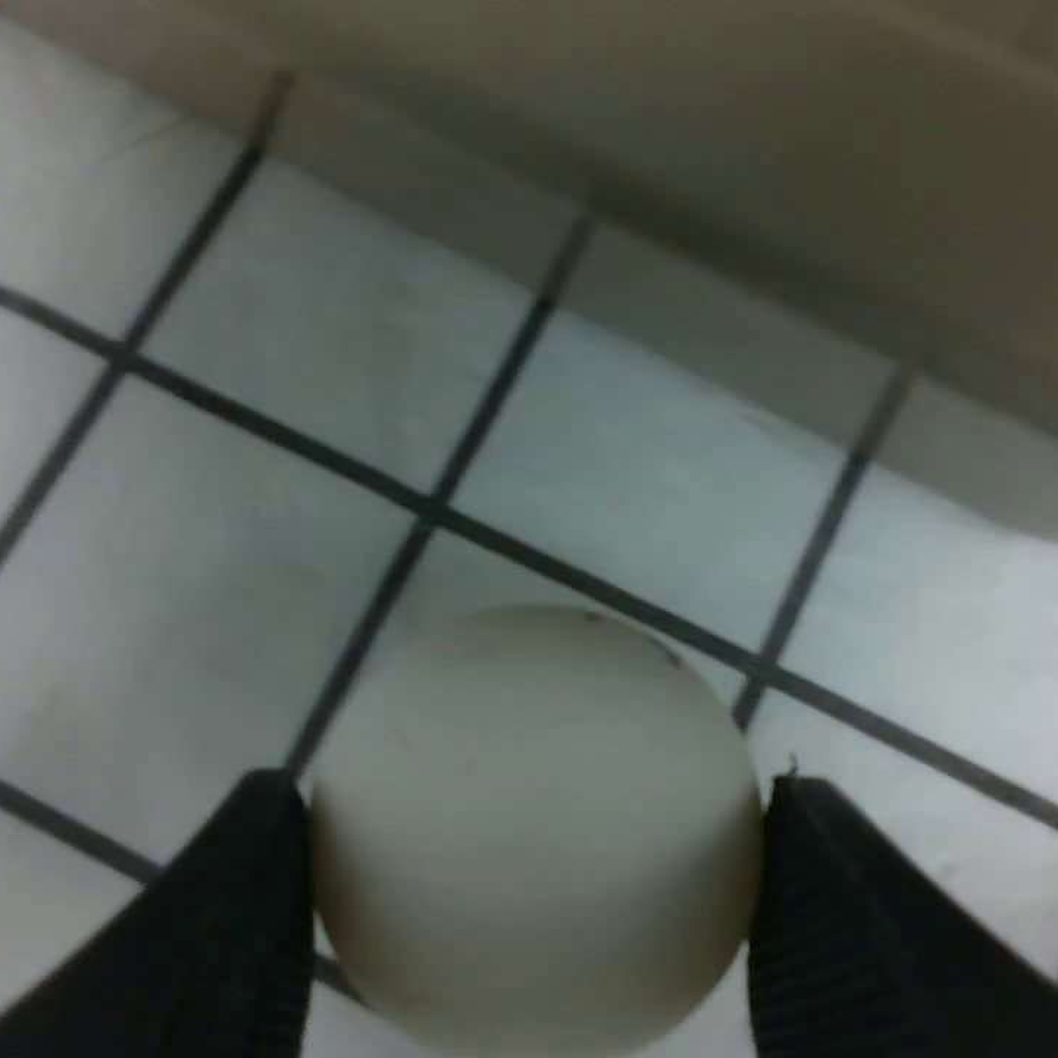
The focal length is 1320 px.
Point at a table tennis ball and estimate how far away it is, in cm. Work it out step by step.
Location: (537, 805)
Opposite edges: (313, 831), (760, 831)
Size in pixels = 760 - 313 = 447 px
True size ≈ 3.7 cm
Distance = focal length × true size / size in pixels = 1320 × 3.7 / 447 = 10.9 cm
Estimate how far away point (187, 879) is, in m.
0.10
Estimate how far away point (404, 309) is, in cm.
15.0
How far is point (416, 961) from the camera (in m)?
0.10
